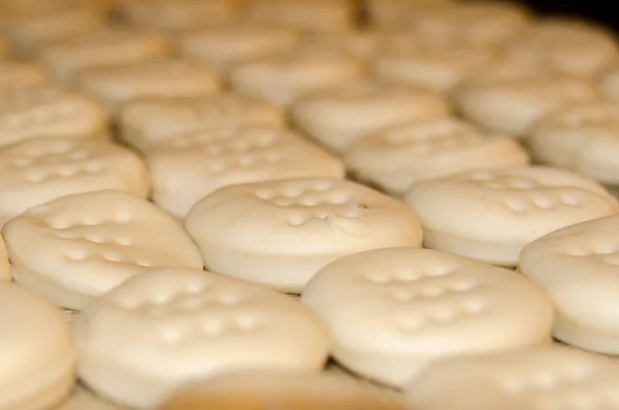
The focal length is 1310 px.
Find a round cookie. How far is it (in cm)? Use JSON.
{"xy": [423, 310], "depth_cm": 33.3}
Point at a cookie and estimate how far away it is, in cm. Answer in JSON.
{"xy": [191, 335], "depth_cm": 32.1}
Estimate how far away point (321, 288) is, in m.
0.35
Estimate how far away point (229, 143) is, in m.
0.44
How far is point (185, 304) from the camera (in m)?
0.33
